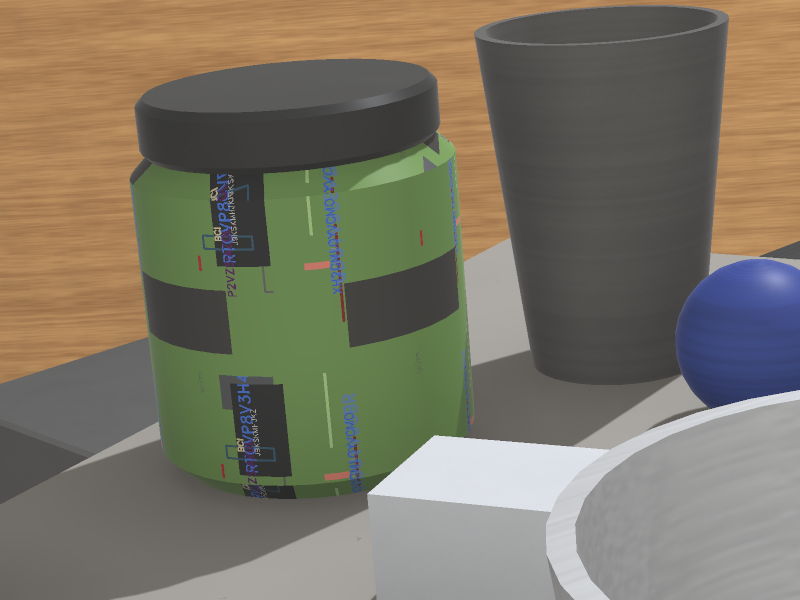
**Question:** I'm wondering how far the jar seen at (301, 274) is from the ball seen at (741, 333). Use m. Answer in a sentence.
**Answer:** The estimated distance from the jar seen at (301, 274) to the ball seen at (741, 333) is 0.113 m.

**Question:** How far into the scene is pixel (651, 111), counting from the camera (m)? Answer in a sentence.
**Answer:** In this image, the depth of pixel (651, 111) is roughly 0.513 m.

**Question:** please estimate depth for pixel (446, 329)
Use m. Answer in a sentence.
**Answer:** Measured from the camera, pixel (446, 329) is 0.481 m away.

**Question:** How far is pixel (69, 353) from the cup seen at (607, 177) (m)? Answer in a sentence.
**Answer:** The straight-line distance between pixel (69, 353) and the cup seen at (607, 177) is 2.413 m.

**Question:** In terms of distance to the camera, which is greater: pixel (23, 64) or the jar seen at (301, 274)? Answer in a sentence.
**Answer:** Between the jar seen at (301, 274) and pixel (23, 64), the one that lies farther from the camera is pixel (23, 64).

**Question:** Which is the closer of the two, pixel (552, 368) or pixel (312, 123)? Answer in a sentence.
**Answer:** Comparing pixel (552, 368) with pixel (312, 123), the nearer to the camera is pixel (312, 123).

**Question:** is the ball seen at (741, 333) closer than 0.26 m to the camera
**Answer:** no

